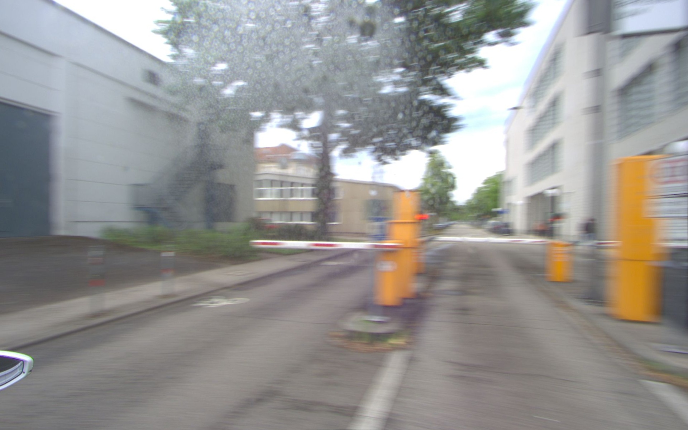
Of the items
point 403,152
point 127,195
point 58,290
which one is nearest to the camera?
point 58,290

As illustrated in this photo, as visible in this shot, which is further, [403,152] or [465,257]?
[403,152]

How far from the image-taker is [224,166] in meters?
19.5

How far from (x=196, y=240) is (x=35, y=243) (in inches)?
171

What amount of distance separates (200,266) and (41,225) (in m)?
6.87

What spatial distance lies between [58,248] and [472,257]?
46.9 ft

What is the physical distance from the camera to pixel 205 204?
20.1 m

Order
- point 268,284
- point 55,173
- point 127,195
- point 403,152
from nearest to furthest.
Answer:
1. point 268,284
2. point 55,173
3. point 127,195
4. point 403,152

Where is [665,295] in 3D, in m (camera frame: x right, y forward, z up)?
(4.99, 5.46, -1.10)

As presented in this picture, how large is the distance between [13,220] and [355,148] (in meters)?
16.8

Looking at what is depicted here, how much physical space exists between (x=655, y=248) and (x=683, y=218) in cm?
139

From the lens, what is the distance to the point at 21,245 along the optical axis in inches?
379

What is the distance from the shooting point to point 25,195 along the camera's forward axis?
1177cm

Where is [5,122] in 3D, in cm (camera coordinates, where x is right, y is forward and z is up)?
(-1079, 1119, 302)

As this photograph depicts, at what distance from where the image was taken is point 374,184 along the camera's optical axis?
35185mm

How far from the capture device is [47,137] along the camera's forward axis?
487 inches

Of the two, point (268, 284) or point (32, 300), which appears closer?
point (32, 300)

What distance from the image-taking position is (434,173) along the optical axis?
154 ft

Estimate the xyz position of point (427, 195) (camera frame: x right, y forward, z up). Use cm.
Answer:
(1005, 4244, 308)

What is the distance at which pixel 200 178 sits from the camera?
1763 cm

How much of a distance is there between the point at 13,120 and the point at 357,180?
27.2m

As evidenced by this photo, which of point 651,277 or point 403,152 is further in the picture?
point 403,152

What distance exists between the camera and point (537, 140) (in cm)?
4083
